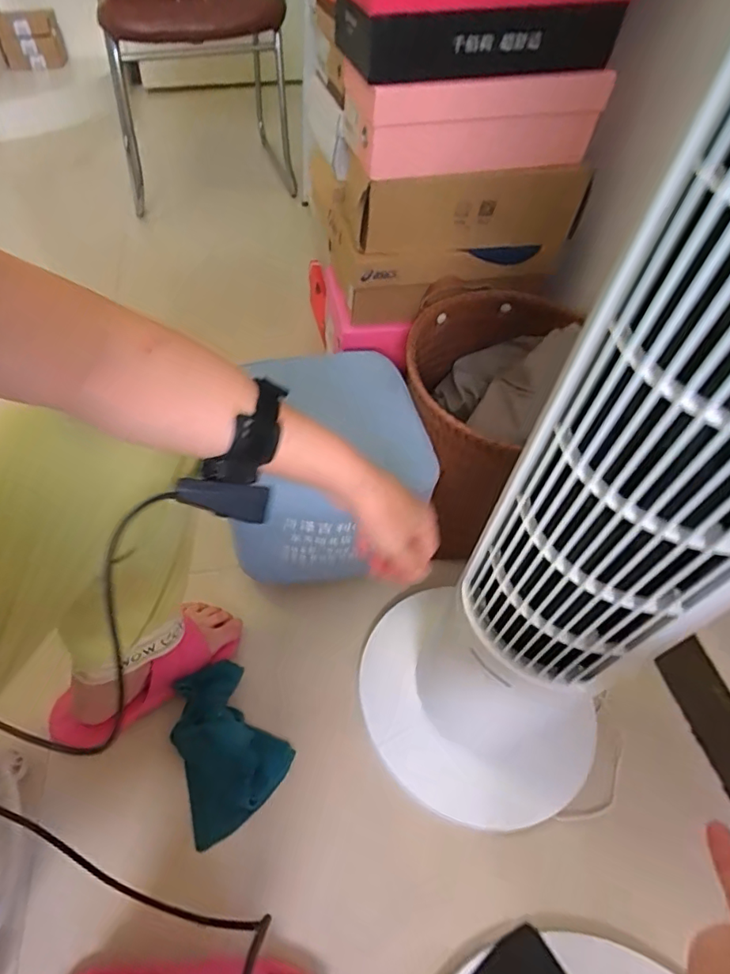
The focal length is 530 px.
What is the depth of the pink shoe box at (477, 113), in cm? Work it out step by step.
Endpoints: (343, 118), (596, 125)
True size ≈ 33.2 cm
Size in the image = √((596 − 343)² + (125 − 118)²) = 253 px
Depth = focal length × true size ÷ size in the image = 530 × 33.2 ÷ 253 = 69.5 cm
